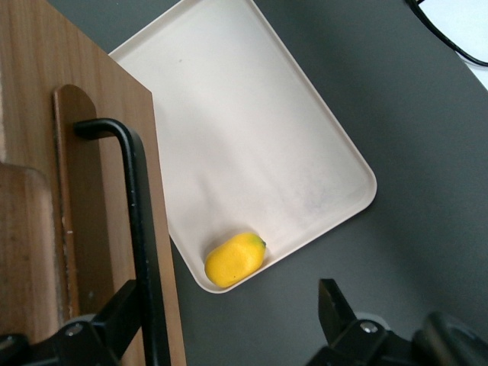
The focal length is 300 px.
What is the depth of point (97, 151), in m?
0.169
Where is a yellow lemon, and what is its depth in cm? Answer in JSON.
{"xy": [232, 261], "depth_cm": 35.4}
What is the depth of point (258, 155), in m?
0.401
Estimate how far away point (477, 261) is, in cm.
35.1
